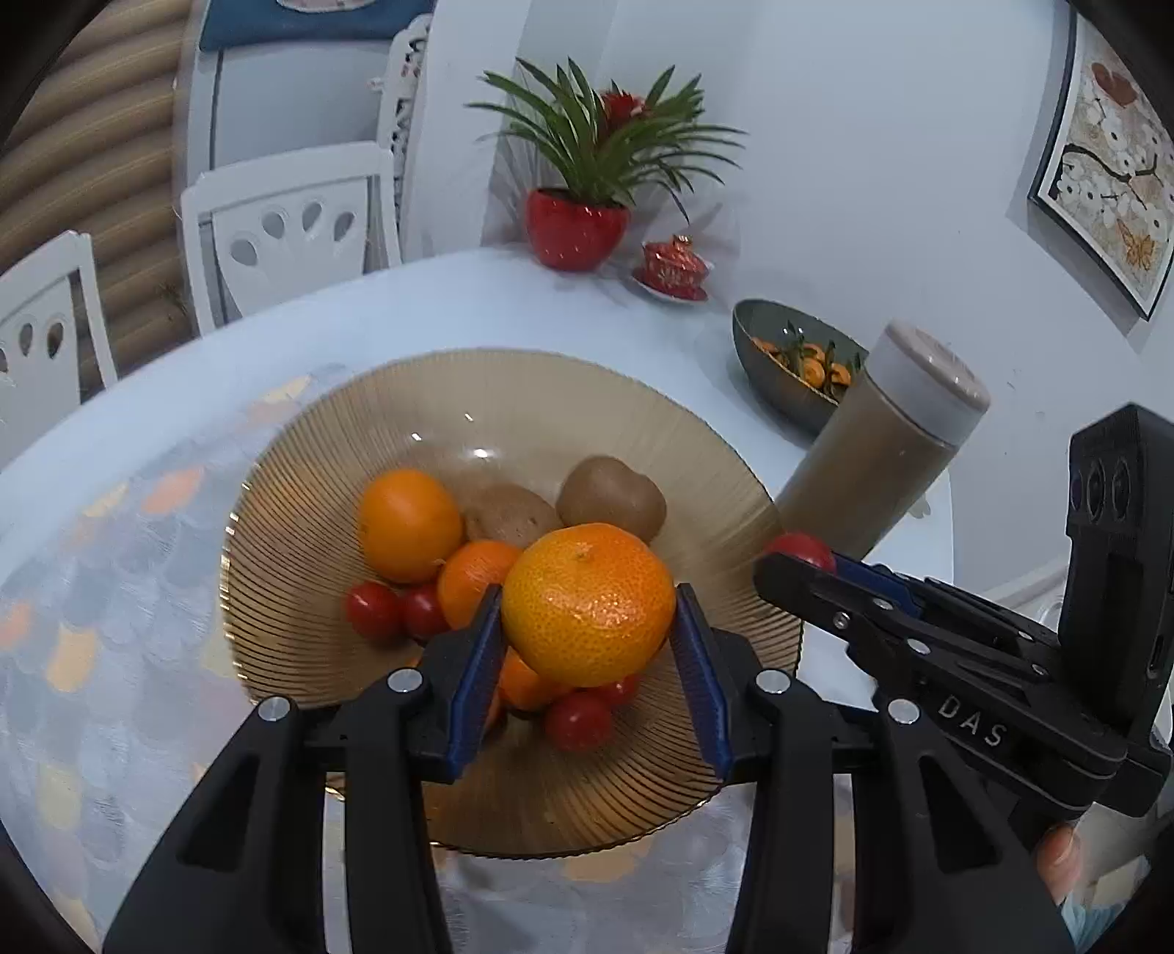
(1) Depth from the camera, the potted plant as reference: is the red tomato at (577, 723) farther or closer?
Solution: Closer.
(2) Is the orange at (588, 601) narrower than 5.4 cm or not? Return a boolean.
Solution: True
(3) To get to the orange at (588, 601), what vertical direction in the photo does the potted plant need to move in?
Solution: Down.
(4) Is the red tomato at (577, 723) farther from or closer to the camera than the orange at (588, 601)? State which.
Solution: Farther.
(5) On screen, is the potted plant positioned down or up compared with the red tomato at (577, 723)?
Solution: Up.
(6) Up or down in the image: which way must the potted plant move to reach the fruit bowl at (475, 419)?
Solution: Down.
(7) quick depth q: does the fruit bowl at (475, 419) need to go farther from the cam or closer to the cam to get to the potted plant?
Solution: Farther.
